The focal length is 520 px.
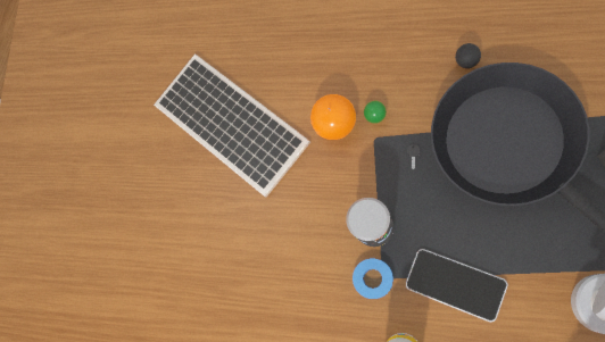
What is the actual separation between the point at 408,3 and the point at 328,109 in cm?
27.2

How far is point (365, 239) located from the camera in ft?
2.570

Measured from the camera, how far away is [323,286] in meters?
0.901

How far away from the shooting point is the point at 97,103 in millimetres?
1083

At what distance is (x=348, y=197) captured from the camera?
0.927m

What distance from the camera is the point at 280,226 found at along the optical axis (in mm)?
941

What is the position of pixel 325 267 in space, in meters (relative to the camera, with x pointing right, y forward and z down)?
(0.041, 0.908, 0.168)

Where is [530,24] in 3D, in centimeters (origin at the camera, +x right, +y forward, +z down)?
(39.8, 92.5, -25.5)

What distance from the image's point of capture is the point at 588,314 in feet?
2.541

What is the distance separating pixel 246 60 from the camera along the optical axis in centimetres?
103.0

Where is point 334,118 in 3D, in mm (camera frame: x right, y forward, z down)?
(55, 889, -88)

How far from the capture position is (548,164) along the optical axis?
33.93 inches

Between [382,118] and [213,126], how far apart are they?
12.52 inches

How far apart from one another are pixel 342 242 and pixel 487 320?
0.865 feet

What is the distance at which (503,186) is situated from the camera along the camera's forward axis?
869 mm

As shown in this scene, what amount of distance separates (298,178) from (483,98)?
1.153 ft
